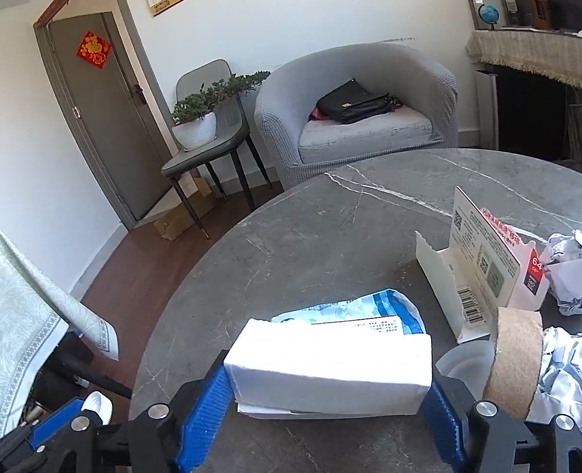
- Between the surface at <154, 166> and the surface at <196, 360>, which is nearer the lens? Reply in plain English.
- The surface at <196, 360> is nearer the lens.
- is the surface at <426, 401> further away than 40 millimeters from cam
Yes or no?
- Yes.
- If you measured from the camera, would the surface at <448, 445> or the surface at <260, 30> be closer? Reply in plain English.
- The surface at <448, 445> sits closer.
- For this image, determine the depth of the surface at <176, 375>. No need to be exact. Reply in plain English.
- Roughly 176 millimeters.
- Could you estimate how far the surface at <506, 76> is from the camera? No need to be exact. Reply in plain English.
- Its depth is about 929 millimeters.
